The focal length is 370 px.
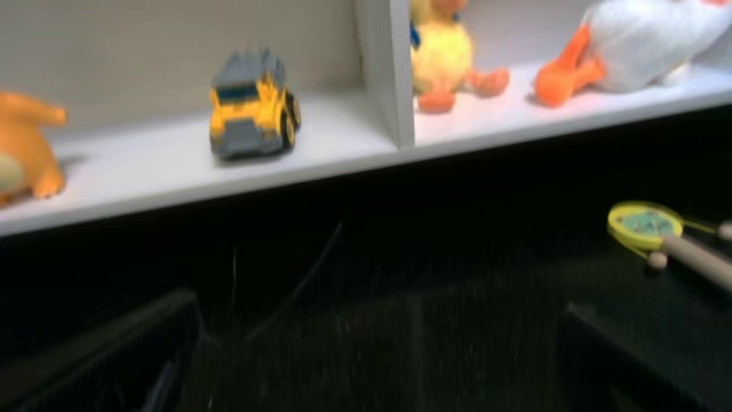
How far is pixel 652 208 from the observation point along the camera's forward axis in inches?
12.51

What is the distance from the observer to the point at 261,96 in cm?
28.1

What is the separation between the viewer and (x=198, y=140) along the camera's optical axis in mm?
346

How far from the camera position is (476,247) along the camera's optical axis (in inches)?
12.62

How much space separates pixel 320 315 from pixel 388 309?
52 mm

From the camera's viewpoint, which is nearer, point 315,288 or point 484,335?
point 484,335

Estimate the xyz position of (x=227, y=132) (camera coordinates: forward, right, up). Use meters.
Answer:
(0.274, -0.097, 0.055)

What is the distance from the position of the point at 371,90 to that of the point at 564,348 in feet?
1.10

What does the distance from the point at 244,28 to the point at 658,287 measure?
1.440 ft

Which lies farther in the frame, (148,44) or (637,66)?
(148,44)

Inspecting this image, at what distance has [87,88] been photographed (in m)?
0.41

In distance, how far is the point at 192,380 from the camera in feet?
0.82

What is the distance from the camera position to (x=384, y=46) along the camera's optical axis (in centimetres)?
28.1

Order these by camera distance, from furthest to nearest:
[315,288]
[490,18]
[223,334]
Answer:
[490,18], [315,288], [223,334]

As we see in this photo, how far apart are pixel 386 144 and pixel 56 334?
1.020ft

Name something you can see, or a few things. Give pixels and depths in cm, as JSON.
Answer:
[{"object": "yellow-and-grey toy truck", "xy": [254, 102], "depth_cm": 28.0}, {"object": "orange toy duck", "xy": [23, 144], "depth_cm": 27.3}, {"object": "small yellow rattle drum", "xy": [657, 229], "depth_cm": 29.5}, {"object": "yellow plush duck", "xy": [445, 57], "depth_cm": 33.2}]

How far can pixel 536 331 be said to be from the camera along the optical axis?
24.8 cm

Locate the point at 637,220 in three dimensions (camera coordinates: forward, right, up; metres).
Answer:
(0.309, 0.235, -0.011)
